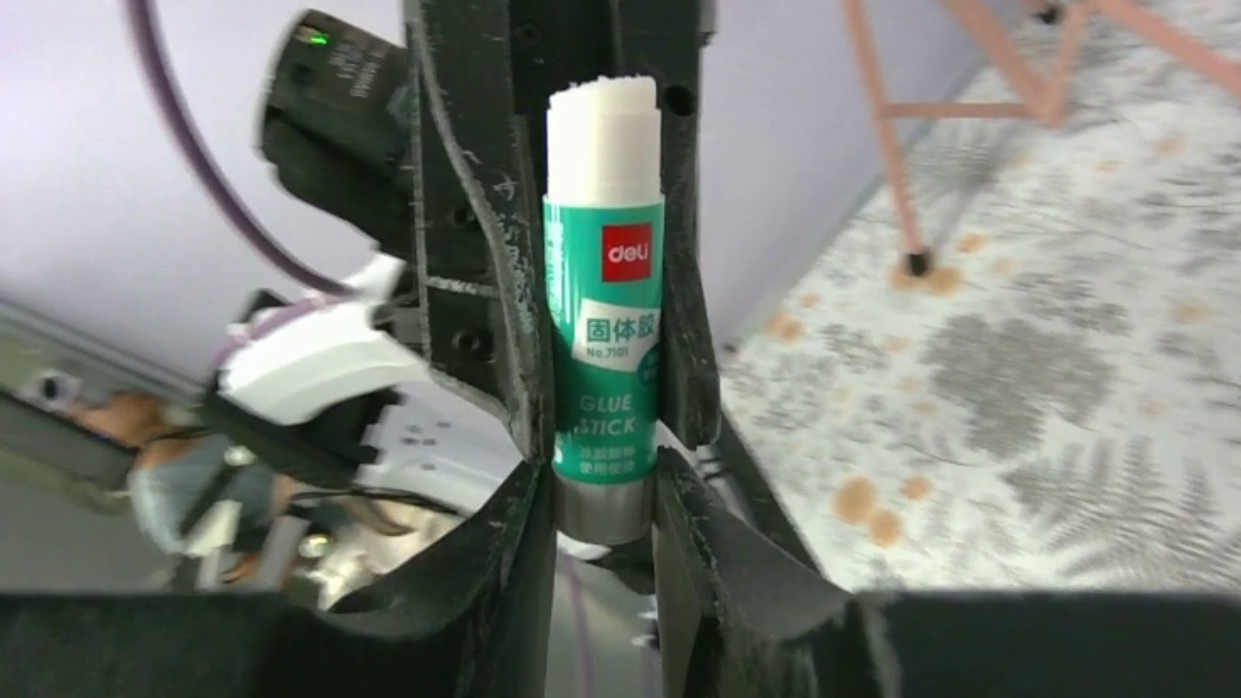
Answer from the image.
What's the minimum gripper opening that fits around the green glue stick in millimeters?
17

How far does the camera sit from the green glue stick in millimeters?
102

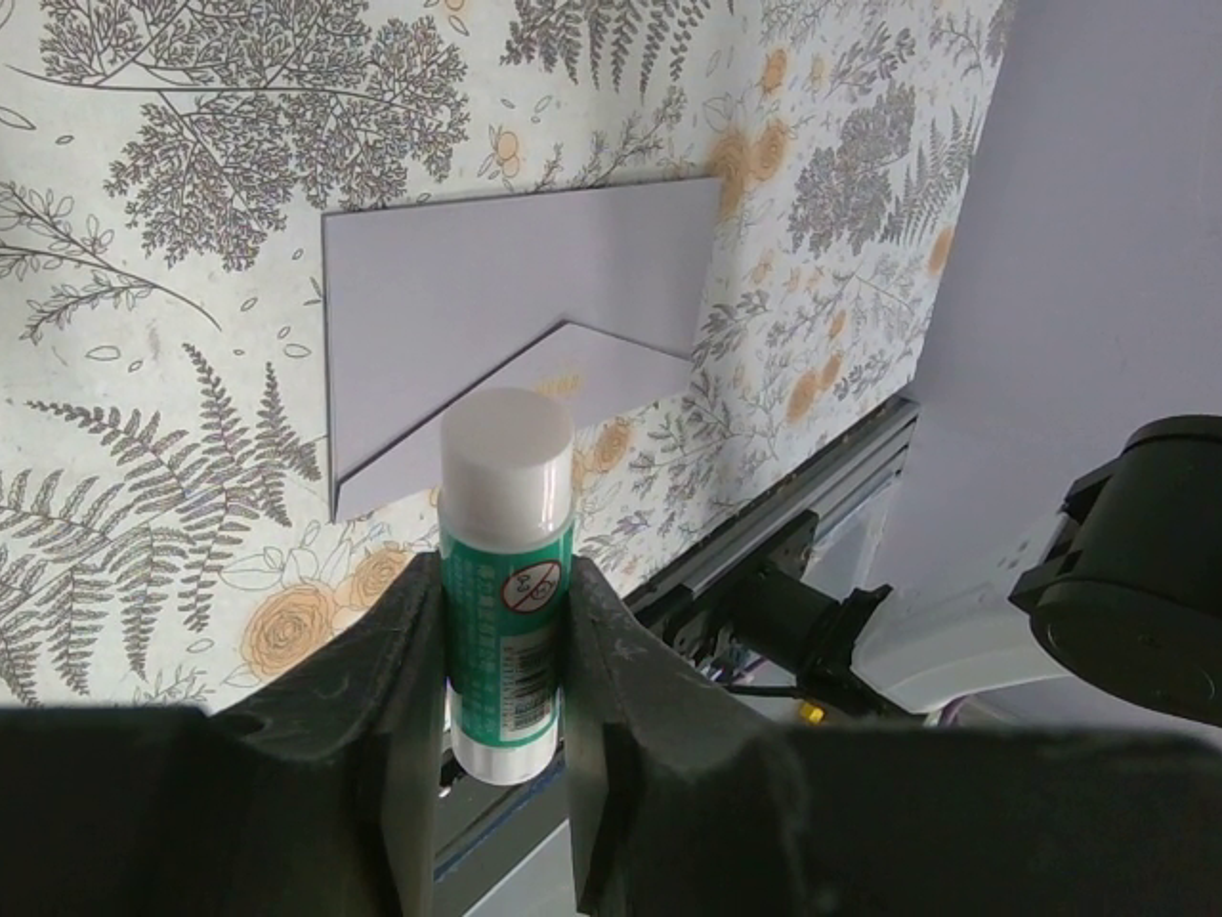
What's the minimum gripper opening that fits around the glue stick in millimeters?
18

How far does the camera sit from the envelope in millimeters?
327

